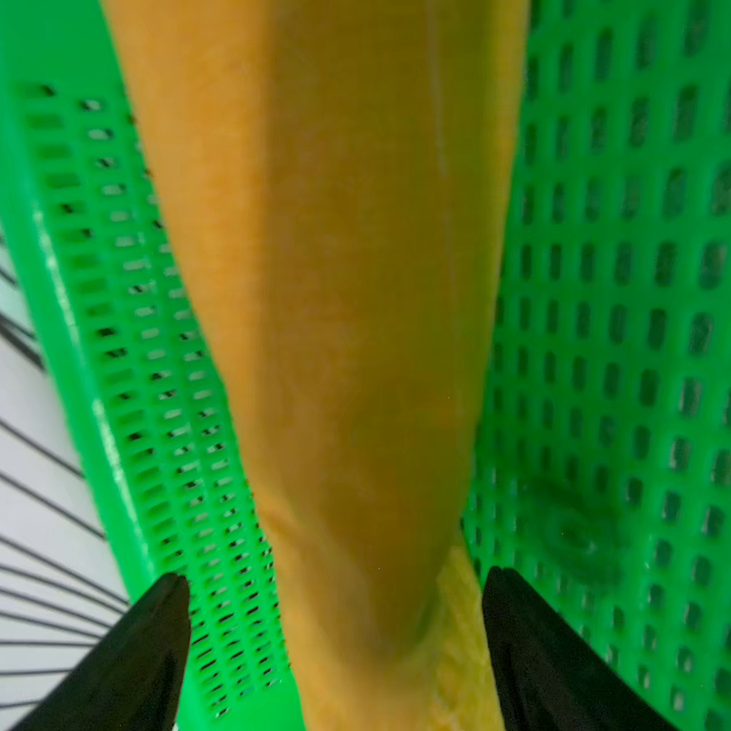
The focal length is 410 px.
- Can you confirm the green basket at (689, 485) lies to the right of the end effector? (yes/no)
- Yes.
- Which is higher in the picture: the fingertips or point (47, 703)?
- In the picture, the fingertips appear higher than point (47, 703).
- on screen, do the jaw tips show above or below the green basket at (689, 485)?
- In the image, the jaw tips are below the green basket at (689, 485).
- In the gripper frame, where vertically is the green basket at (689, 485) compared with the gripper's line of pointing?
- In the wrist camera image, the vertical offset of the green basket at (689, 485) from the gripper's pointing line is 0.032 metres up.
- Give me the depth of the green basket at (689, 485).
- In camera coordinates, the green basket at (689, 485) has a depth of 0.080 metres.
